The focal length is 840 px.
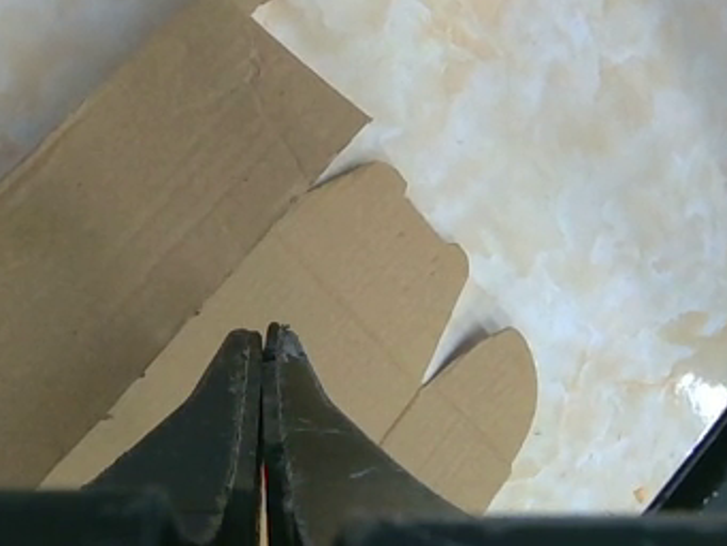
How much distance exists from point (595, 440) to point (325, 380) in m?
0.127

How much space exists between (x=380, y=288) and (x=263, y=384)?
192 millimetres

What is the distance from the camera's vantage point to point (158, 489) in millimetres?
77

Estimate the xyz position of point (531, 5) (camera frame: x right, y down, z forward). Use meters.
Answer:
(0.067, -0.109, 0.345)

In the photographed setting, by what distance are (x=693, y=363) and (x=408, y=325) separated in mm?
147

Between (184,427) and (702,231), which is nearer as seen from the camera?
(184,427)

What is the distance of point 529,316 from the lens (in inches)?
13.44

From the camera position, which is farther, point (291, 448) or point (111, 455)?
point (111, 455)

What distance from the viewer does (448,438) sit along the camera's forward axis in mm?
319

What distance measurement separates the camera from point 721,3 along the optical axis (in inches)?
15.61

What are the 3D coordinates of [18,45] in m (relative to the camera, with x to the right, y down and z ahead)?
(-0.108, -0.071, 0.248)

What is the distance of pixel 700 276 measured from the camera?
1.266 feet

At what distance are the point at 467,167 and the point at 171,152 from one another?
0.566 feet

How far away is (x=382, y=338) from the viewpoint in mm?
306

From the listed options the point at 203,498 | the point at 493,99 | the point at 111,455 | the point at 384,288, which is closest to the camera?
the point at 203,498

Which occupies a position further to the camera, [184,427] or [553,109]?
[553,109]

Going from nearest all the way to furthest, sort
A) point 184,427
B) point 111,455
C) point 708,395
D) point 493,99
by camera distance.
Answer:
point 184,427, point 111,455, point 493,99, point 708,395

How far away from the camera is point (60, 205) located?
168 millimetres

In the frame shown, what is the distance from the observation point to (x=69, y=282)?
166 mm

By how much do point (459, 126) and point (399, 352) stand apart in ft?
0.297

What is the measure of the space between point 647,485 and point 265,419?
306mm

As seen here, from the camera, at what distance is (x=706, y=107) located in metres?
0.390

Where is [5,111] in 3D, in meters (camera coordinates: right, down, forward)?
(-0.111, -0.050, 0.246)
